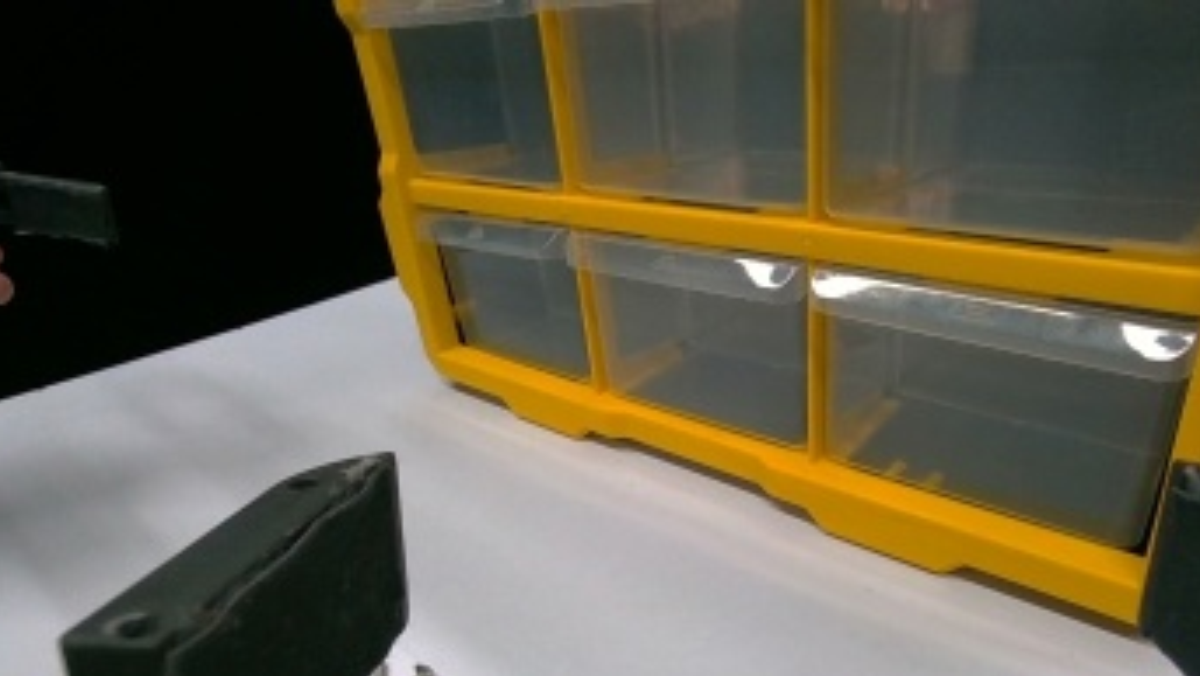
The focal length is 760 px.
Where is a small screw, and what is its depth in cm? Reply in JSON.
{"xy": [425, 674], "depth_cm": 25.4}
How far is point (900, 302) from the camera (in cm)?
24.0
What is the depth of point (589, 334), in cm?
35.7
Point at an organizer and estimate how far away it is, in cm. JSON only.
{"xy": [872, 250], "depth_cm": 24.3}
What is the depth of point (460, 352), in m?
0.436
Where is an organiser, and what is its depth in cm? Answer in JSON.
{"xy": [1002, 401], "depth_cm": 24.8}
